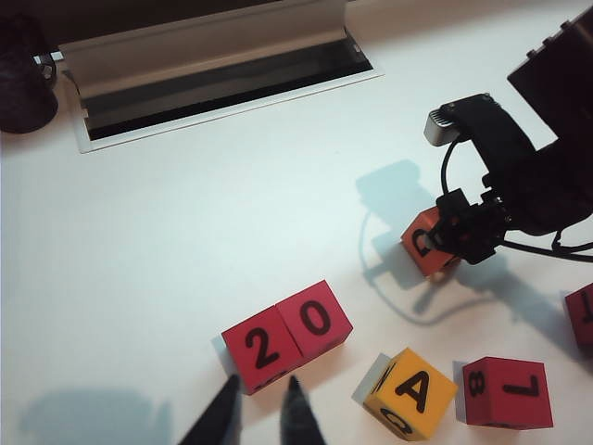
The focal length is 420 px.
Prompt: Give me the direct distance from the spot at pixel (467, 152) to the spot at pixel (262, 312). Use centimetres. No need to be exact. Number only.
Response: 34

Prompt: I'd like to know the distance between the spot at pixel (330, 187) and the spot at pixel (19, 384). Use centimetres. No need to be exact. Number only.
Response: 35

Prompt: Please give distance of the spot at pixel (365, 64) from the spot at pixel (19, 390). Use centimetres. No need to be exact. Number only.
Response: 54

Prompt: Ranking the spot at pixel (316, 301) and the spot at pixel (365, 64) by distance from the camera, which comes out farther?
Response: spot at pixel (365, 64)

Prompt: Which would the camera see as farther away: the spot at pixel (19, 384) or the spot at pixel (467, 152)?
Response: spot at pixel (467, 152)

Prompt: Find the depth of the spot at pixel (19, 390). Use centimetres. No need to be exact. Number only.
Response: 36

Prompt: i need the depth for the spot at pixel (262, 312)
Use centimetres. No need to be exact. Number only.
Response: 36

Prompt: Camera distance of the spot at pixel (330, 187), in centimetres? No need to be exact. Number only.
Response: 49

